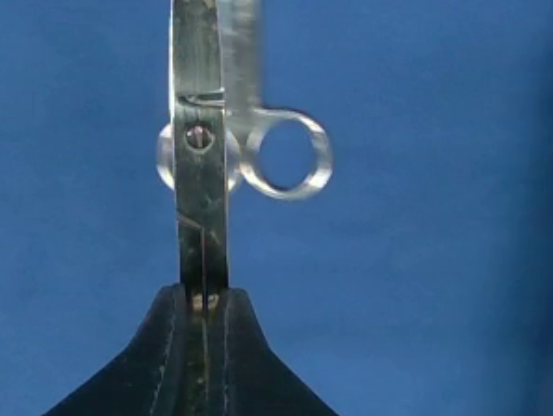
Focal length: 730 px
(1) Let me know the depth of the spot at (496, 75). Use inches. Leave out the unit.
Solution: 8.7
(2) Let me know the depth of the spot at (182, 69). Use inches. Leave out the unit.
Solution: 5.2
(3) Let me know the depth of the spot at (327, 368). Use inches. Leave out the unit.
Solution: 10.1
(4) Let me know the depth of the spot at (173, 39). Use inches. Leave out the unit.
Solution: 5.1
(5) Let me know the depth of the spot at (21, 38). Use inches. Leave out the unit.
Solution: 8.7
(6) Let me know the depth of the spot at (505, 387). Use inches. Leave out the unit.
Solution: 10.1
